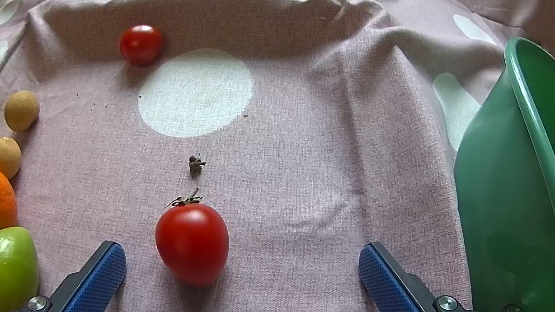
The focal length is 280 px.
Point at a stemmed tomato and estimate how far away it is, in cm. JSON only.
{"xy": [192, 244], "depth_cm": 9.0}
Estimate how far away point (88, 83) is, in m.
0.159
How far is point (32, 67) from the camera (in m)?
0.157
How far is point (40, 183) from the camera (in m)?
0.123
